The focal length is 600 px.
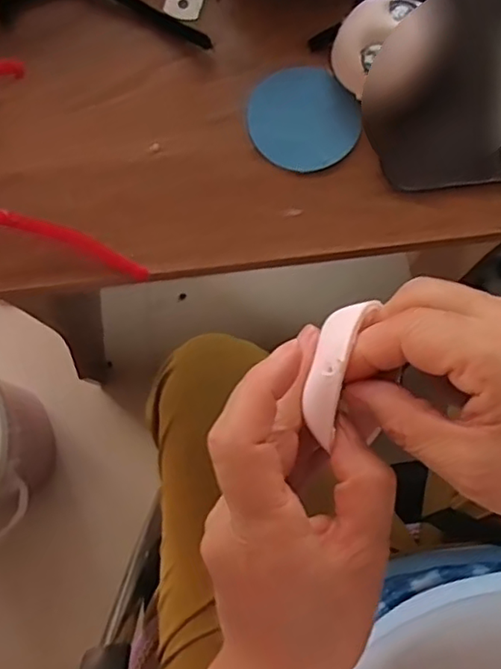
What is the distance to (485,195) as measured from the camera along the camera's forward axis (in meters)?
0.30

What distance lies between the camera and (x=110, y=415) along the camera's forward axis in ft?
3.31

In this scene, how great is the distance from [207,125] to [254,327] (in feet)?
2.41

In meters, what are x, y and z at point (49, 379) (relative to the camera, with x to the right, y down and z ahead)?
(-0.330, 0.074, 0.988)

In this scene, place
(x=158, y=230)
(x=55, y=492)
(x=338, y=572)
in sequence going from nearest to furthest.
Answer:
(x=338, y=572)
(x=158, y=230)
(x=55, y=492)

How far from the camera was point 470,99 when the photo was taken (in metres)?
0.30

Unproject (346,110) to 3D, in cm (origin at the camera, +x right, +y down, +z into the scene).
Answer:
(5.0, -11.6, 30.5)

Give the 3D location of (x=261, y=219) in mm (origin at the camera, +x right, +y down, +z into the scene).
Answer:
(6, -59, 302)

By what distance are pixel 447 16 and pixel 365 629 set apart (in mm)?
287

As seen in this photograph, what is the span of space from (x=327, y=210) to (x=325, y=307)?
722mm

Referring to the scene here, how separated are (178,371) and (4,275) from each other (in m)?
0.25

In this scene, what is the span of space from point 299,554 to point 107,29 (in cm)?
28.0

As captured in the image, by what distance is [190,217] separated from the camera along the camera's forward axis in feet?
0.99

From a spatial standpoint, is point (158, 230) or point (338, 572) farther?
point (158, 230)

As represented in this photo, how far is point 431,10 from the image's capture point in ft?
0.98

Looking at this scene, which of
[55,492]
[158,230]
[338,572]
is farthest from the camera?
[55,492]

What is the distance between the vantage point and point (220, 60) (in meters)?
0.32

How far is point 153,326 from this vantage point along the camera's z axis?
1007mm

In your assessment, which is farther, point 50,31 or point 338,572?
point 50,31

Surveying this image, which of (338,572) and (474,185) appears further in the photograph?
(474,185)

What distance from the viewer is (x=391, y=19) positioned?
0.971 ft

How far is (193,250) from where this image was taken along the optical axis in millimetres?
299

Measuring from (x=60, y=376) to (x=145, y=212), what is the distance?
747 millimetres
